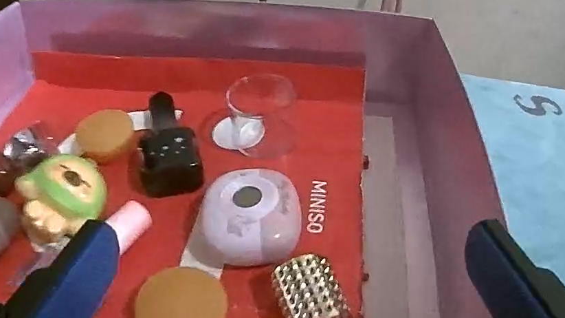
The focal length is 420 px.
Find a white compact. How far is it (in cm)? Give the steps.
Position in the image: (249, 216)
Edges: (198, 222), (300, 213)
Size in the image = sqrt((300 - 198)^2 + (222 - 213)^2) = 102 px
True size: about 4.6 cm
Distance from the camera = focal length * true size / size in the image = 420 * 4.6 / 102 = 18.9 cm
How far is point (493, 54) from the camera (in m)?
1.27
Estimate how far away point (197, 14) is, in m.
0.27
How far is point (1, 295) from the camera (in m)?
0.15
